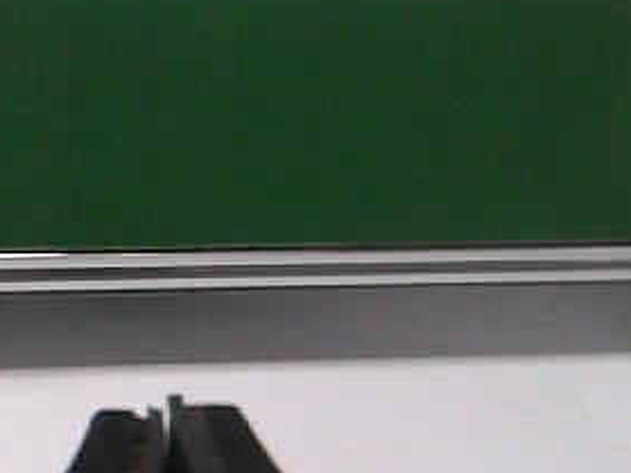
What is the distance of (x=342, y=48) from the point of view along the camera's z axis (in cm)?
42.6

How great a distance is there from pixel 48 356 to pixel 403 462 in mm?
134

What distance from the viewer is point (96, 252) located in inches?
13.64

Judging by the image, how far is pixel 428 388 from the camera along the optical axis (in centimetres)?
42.6

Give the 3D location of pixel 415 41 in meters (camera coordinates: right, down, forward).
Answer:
(0.038, -0.075, 0.435)

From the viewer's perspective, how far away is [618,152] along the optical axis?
418 mm

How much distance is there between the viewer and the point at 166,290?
0.371 meters

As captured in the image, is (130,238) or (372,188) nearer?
(130,238)

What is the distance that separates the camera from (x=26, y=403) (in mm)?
386

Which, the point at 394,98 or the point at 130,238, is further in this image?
the point at 394,98

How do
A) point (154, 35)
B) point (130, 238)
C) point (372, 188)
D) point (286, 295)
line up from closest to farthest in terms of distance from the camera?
point (130, 238)
point (372, 188)
point (154, 35)
point (286, 295)

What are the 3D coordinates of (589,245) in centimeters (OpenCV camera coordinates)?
(9.0, 0.3, 38.9)

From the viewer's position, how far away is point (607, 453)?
1.392ft

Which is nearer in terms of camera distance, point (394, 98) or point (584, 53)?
point (394, 98)

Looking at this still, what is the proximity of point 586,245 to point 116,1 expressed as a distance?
192 millimetres

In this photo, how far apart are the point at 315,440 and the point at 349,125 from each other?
0.372 ft

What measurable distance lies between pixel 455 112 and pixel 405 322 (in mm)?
85

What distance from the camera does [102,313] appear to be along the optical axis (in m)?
0.417

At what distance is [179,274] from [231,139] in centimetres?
5.5

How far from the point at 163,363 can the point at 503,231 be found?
0.130 metres

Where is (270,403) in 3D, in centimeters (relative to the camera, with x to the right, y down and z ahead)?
(-1.7, 6.1, 40.8)

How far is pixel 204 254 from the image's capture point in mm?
357

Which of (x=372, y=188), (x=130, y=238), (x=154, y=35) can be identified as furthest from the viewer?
(x=154, y=35)
